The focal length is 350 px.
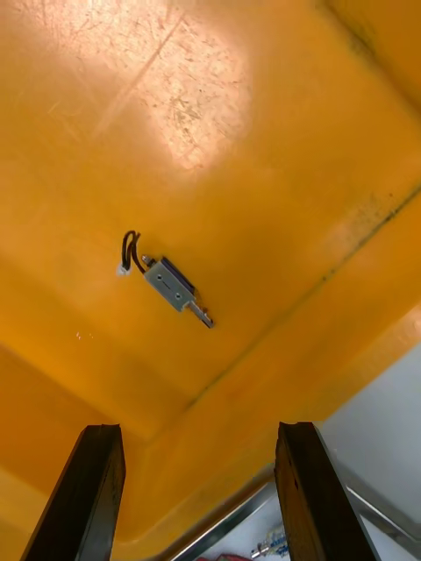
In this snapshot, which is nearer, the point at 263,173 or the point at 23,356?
the point at 263,173

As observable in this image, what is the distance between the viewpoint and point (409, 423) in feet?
0.786

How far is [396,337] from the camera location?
14.6 centimetres

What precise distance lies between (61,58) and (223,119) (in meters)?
0.089

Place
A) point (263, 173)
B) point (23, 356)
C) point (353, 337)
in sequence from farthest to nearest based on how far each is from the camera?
point (23, 356) → point (263, 173) → point (353, 337)

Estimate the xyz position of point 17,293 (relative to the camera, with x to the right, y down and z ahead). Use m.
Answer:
(-0.116, 0.013, 0.215)

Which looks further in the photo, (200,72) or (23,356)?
(23,356)

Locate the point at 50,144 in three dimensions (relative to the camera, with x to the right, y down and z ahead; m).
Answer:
(-0.083, -0.070, 0.188)

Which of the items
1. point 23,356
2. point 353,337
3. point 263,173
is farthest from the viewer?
point 23,356

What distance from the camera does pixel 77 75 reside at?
178mm

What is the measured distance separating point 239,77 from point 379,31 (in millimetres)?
69

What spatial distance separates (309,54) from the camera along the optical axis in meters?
0.173

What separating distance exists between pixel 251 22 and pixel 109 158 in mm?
100

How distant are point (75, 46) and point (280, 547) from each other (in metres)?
0.373

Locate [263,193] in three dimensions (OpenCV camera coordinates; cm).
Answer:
(3.5, -4.4, 19.4)

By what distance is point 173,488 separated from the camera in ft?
0.619

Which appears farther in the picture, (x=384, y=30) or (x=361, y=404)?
(x=361, y=404)

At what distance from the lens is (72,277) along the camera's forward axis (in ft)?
0.694

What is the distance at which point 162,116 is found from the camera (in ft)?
0.601

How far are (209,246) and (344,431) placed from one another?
0.165 meters

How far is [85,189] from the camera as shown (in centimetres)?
19.6

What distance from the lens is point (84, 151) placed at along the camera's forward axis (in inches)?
7.45

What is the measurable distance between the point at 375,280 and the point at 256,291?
67 mm
